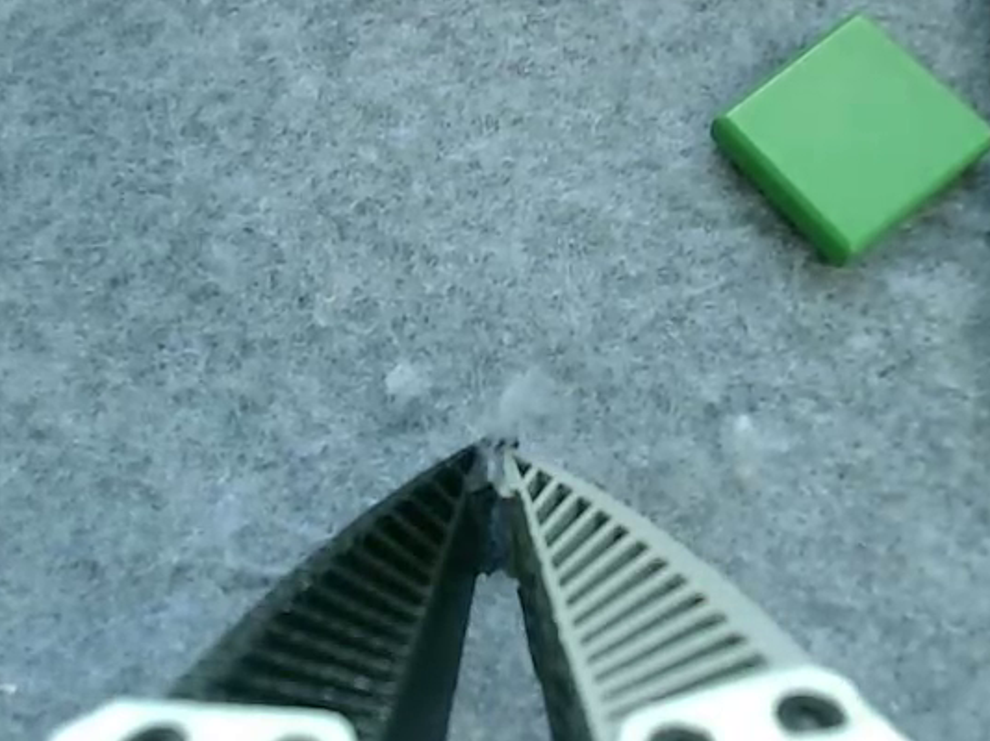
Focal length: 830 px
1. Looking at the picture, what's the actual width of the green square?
3.6 cm.
